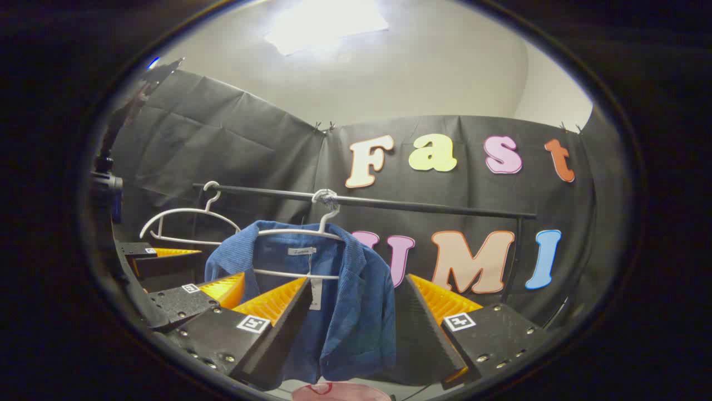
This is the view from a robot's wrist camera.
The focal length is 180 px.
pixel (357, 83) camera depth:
991 mm
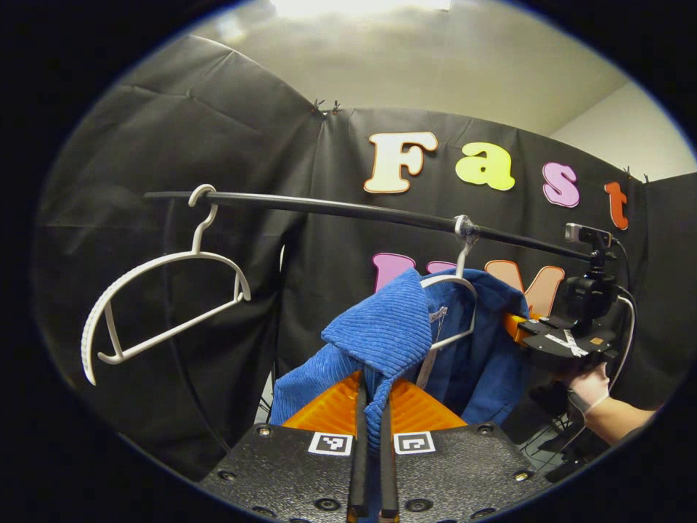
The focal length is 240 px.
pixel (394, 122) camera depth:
916 mm
